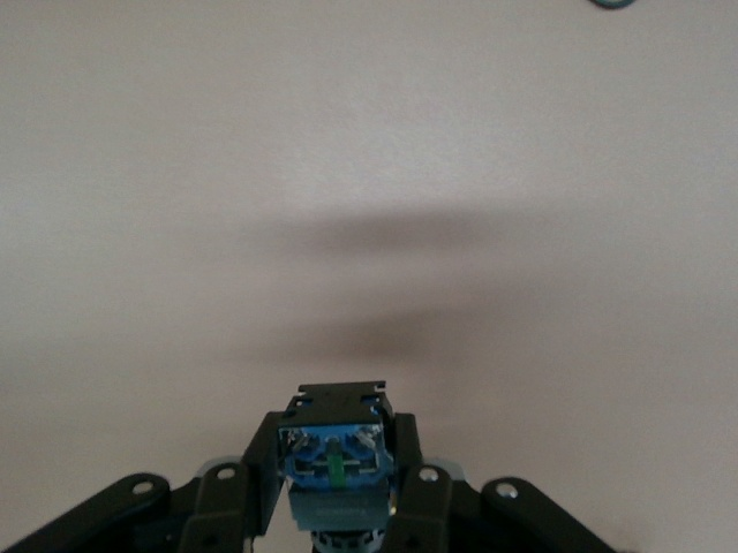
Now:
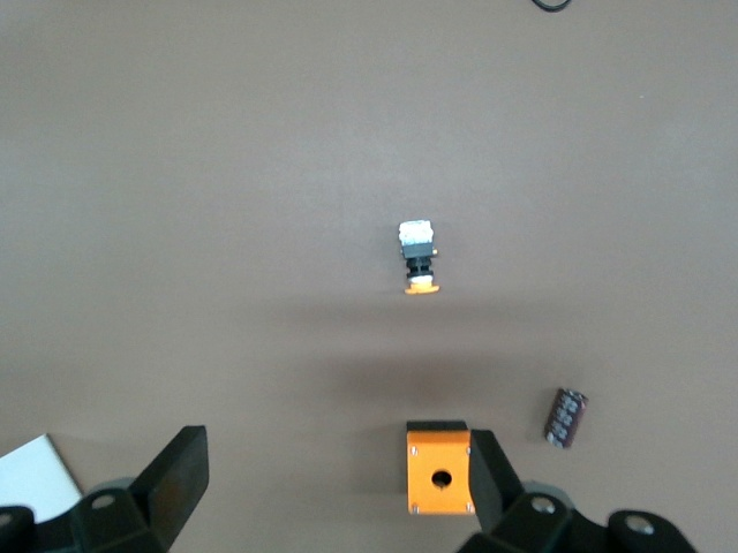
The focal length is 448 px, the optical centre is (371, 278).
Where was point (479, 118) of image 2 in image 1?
[502, 184]
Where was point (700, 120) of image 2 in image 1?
out of view
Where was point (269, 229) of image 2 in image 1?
[201, 357]
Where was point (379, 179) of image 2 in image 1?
[356, 280]
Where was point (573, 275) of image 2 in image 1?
[643, 403]
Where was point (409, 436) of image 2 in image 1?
out of view
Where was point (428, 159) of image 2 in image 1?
[427, 249]
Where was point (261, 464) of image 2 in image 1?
out of view
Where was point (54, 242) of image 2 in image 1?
out of view
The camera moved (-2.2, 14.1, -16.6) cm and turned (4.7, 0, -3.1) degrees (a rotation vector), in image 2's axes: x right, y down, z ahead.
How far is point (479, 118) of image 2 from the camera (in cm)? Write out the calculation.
In image 1: (502, 184)
Lens distortion: small
Without the rotation = (502, 184) rotated by (-4.7, 0, 3.1) degrees = (504, 229)
Disparity in y = 229 - 118 = 111 px
Pixels from centre = 229 - 278 = -49 px
Depth = (focal length * move down - pixels from centre * move ahead) / disparity = (448 * 14.1 - (-49) * (-16.6)) / 111 = (6316.8 - 813.4) / 111 = 5503.4 / 111 = 49.6 cm
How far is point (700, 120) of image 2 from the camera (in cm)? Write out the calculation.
In image 1: out of view, so can't triangulate
Estimated depth ~ 48.2 cm
